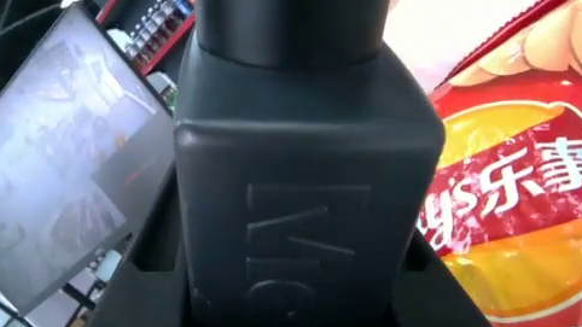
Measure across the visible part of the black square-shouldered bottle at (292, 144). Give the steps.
Real size ≈ 3.4 cm
Endpoints: (175, 144), (442, 144)
Size in pixels = 442 - 175 = 267 px
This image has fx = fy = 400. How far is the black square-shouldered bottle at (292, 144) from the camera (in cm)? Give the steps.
Distance = focal length * real size / size in pixels = 400 * 3.4 / 267 = 5.1 cm
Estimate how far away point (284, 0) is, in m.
0.05
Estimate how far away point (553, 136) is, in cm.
12.3
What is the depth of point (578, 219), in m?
0.11
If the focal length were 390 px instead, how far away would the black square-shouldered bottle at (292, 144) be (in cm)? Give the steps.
Distance = focal length * real size / size in pixels = 390 * 3.4 / 267 = 5.0 cm
